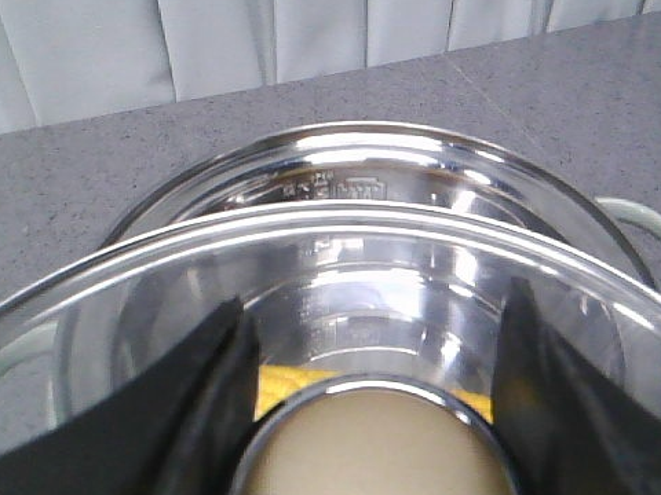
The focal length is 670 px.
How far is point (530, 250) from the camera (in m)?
0.191
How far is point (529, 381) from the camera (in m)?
0.106
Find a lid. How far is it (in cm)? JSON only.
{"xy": [364, 319], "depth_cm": 20.6}
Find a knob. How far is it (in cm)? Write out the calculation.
Position in the image: (378, 484)
Opposite edges: (236, 470), (514, 470)
Size in the image = 514 - 236 = 278 px
Actual size ≈ 4.0 cm
Distance = focal length * actual size / size in the image = 670 * 4.0 / 278 = 9.6 cm
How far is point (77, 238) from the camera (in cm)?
47.8
